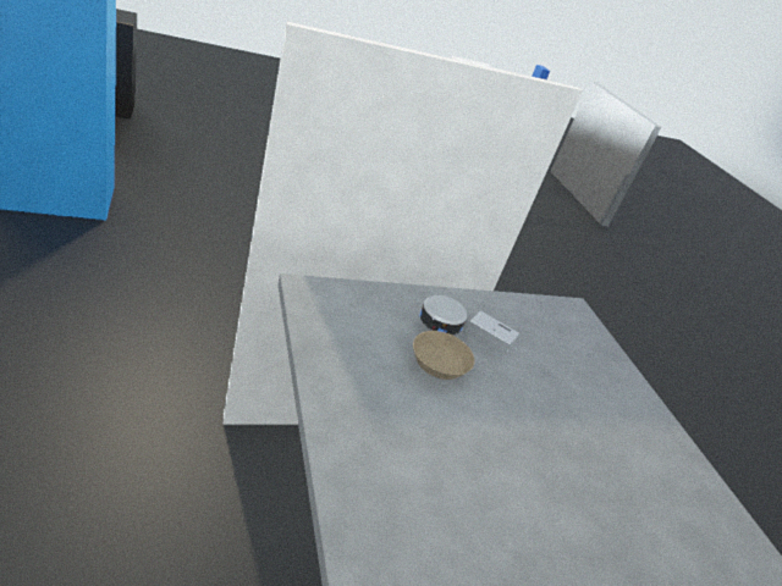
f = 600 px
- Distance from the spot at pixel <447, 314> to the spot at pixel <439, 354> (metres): 0.090
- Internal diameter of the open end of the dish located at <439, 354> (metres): 0.108
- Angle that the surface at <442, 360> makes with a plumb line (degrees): 90
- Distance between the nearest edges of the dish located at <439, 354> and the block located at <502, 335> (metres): 0.063
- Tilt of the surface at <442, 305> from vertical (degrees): 90
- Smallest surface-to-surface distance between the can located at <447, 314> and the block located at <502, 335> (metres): 0.007
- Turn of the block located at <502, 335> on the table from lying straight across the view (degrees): 32
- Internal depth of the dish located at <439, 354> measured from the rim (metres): 0.018
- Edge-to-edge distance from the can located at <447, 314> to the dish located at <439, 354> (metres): 0.019
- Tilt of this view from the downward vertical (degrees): 56
